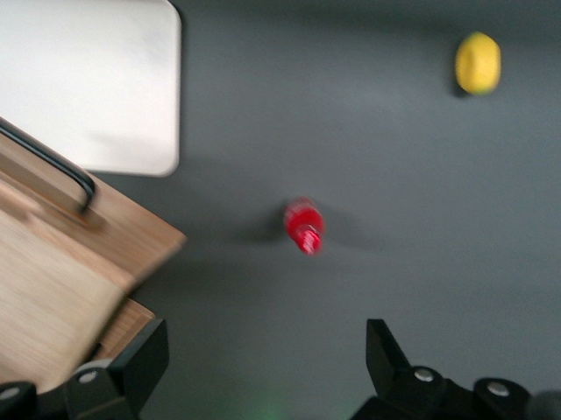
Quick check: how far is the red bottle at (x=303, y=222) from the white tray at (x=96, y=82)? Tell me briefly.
Around 405 millimetres, point to point.
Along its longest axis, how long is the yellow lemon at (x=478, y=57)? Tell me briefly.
92 millimetres, roughly.
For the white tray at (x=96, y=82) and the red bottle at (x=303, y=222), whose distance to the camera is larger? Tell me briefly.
That would be the white tray.
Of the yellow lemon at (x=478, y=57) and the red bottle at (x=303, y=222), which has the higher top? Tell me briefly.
It's the red bottle.
